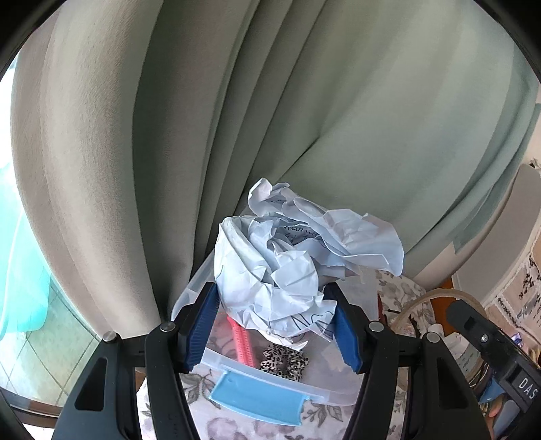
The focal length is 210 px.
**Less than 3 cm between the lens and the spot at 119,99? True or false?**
False

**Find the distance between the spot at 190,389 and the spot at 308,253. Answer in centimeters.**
26.9 cm

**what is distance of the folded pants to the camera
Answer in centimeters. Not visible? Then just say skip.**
skip

